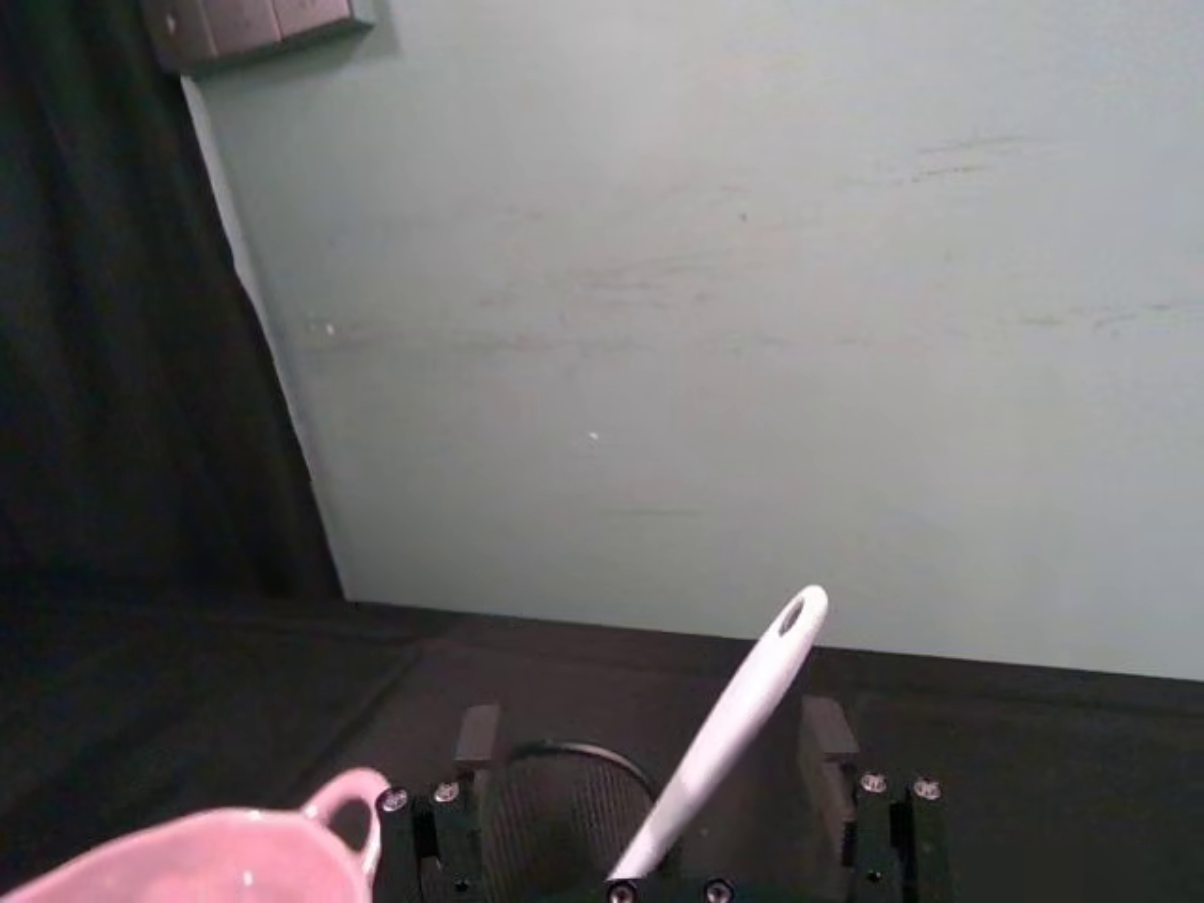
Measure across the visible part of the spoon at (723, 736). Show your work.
Real span ≈ 1.3 cm
Edges: (703, 723), (744, 750)
Apparent span = √((744 - 703)² + (750 - 723)²) = 49 px
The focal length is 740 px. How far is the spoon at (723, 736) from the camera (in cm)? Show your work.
Depth = focal length × real span / apparent span = 740 × 1.3 / 49 = 19.6 cm
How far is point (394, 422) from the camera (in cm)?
89.9
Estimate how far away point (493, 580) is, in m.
0.928
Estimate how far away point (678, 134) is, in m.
0.671
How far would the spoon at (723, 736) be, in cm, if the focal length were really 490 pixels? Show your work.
Depth = focal length × real span / apparent span = 490 × 1.3 / 49 = 13.0 cm
